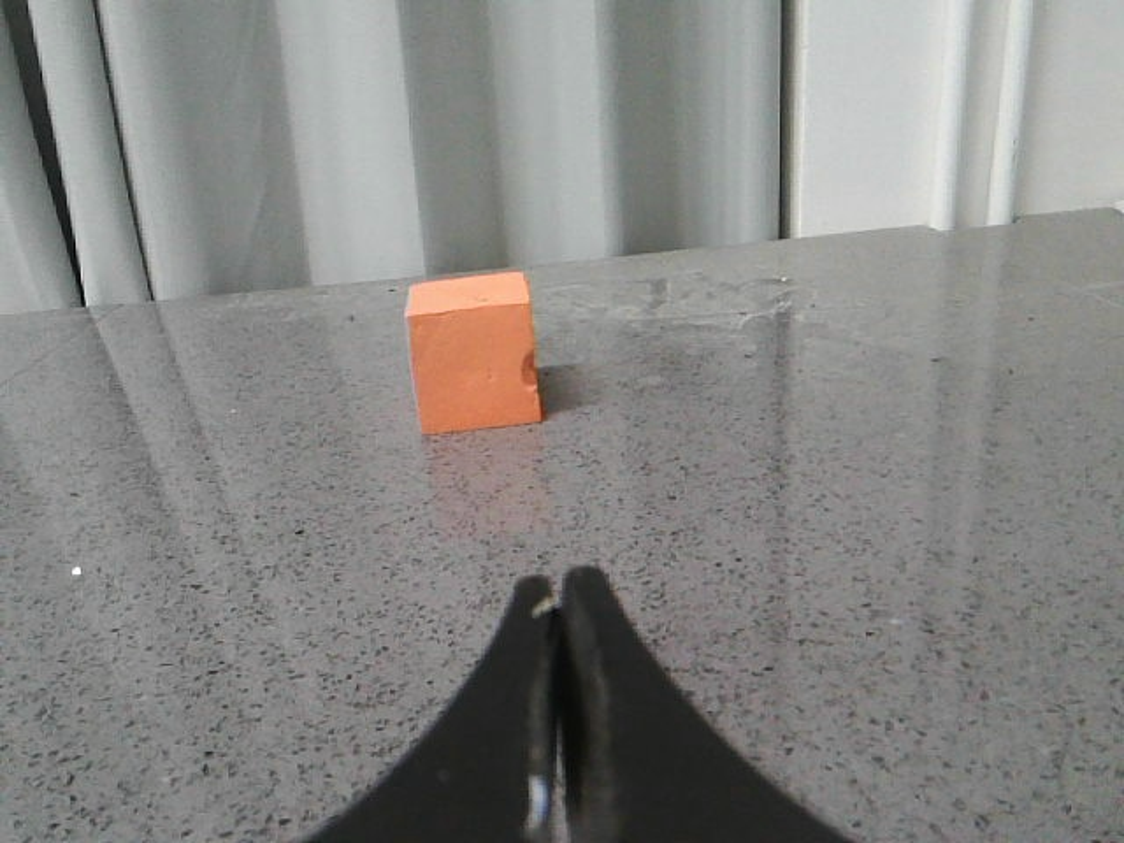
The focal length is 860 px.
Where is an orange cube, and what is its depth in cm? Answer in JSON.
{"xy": [471, 353], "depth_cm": 39.5}
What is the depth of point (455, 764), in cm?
7.1
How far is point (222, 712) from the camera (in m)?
0.24
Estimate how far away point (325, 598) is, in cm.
28.5
